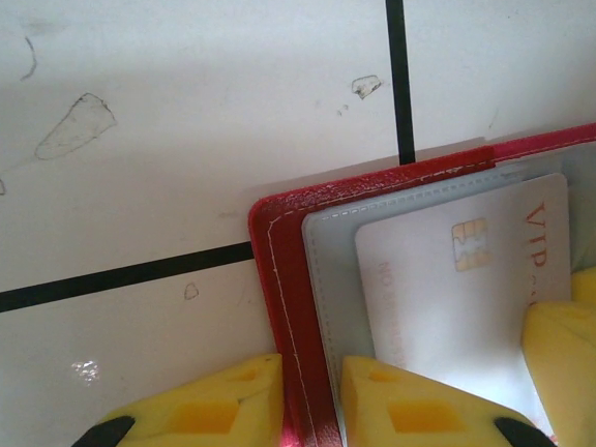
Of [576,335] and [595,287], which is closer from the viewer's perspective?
[576,335]

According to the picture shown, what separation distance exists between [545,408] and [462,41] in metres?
0.083

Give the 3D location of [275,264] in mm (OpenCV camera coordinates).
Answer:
(-5, 8, 85)

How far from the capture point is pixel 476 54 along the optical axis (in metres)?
0.090

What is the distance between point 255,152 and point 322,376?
0.052m

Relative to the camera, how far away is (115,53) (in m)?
0.074

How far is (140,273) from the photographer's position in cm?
8.3

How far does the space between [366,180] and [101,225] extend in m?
0.054

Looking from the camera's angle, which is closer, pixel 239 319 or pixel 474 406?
pixel 474 406

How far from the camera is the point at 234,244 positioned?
3.40 inches

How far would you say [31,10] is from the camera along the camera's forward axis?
0.229 feet

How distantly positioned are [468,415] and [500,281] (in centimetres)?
4.1

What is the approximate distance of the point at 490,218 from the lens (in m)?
0.091

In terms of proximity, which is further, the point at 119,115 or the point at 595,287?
the point at 595,287

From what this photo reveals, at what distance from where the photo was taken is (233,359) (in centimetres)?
9.2

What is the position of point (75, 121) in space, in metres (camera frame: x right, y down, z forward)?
(-0.040, -0.018, 0.075)

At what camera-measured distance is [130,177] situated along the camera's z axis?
7.9 cm

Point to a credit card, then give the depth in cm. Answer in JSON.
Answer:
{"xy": [444, 295], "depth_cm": 9.2}
